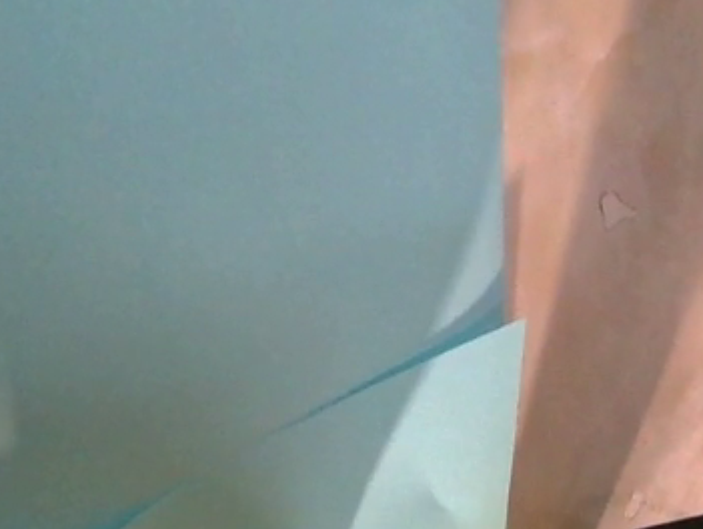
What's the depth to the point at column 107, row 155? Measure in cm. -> 6.8 cm
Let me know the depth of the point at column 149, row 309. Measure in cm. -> 7.3 cm
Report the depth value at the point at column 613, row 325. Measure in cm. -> 15.6 cm
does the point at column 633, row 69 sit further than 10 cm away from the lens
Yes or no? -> Yes
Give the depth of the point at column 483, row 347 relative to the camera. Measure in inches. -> 4.7 in
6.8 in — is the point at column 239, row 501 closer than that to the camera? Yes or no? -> Yes
